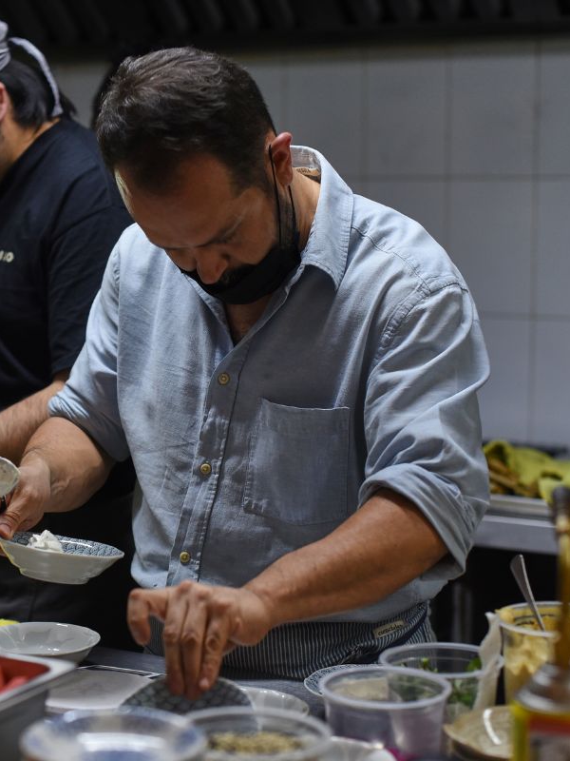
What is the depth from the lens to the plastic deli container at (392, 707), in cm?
131.2
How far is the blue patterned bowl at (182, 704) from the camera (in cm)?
136.5
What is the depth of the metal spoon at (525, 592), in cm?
146.5
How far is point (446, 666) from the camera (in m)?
1.453
